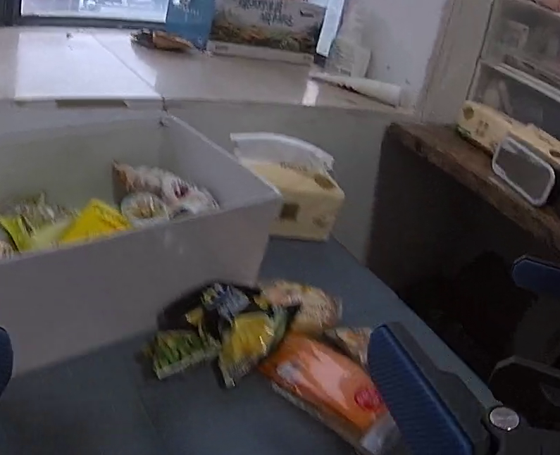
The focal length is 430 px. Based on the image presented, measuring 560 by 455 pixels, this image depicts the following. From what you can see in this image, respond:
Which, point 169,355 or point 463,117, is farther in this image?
point 463,117

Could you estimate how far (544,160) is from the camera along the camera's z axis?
0.62m

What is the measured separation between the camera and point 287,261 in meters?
0.52

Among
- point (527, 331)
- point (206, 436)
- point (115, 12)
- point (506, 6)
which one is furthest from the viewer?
point (527, 331)

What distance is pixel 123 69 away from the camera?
1.996ft

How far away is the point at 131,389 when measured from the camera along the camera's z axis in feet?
1.02

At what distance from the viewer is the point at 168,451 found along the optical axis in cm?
27.8

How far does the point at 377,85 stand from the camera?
33.73 inches

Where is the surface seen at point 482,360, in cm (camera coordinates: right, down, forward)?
(67.5, 42.8, 125.6)

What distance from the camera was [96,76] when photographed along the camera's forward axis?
0.55 m

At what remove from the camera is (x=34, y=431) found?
0.819 ft

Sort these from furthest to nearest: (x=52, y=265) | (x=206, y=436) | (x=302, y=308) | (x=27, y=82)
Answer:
(x=27, y=82)
(x=302, y=308)
(x=206, y=436)
(x=52, y=265)

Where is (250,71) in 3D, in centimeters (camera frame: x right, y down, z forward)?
(-5.0, -29.5, 78.6)

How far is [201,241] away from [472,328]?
132.3 centimetres

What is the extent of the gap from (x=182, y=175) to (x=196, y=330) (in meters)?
0.22

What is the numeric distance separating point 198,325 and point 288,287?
0.401 feet

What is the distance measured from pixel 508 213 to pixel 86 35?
34.62 inches

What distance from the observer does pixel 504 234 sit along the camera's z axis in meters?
1.29

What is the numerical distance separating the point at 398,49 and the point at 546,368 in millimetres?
858

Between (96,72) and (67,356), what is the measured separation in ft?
1.40

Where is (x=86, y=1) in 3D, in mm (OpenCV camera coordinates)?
(-448, -552, 868)

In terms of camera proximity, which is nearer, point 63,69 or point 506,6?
point 63,69
